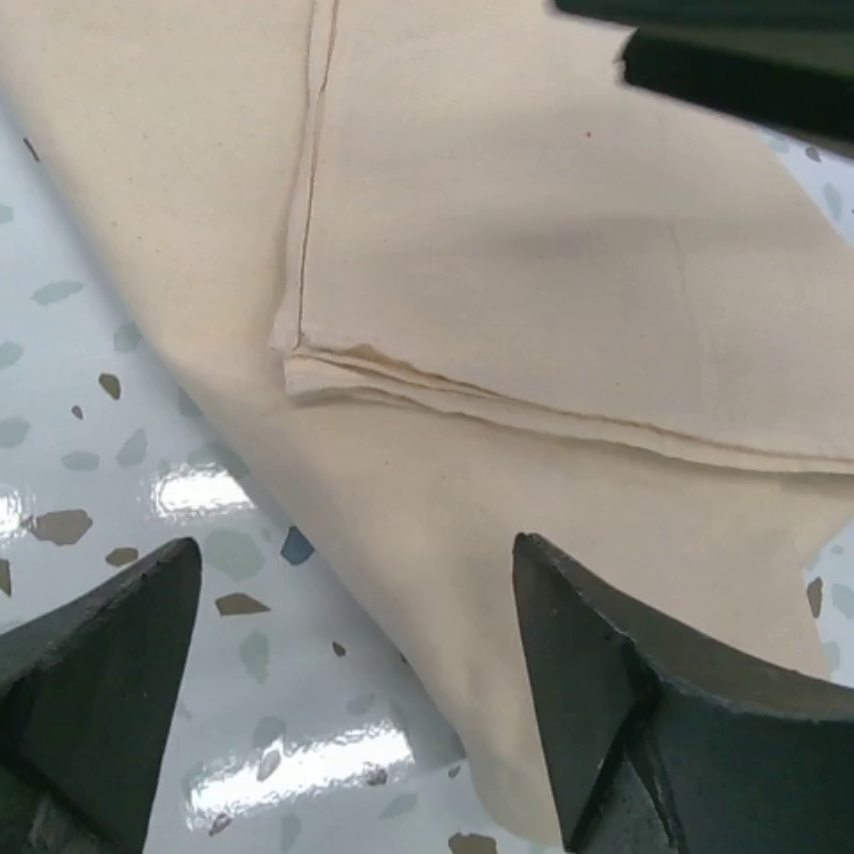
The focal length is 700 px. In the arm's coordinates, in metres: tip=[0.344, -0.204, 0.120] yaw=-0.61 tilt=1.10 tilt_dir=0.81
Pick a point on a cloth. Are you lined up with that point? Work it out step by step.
Cloth: at (539, 248)
Going straight down, the gripper lands at: (280, 568)
Gap right in the picture ≈ 0.078 m
Gap up in the picture ≈ 0.110 m
Picture right, in the arm's axes = (cos(yaw), sin(yaw)) = (cos(-0.61), sin(-0.61)) = (0.820, -0.573)
Picture up, in the arm's axes = (-sin(yaw), cos(yaw)) = (0.573, 0.820)
Move = gap right × picture right + gap up × picture up = 0.078 × (0.820, -0.573) + 0.110 × (0.573, 0.820) = (0.127, 0.046) m
Target = tip + move = (0.344, -0.204) + (0.127, 0.046) = (0.471, -0.158) m
Distance to move = √(0.127² + 0.046²) = 0.135 m
Lined up (within 0.02 m)? 0.135 ≥ 0.02, so no
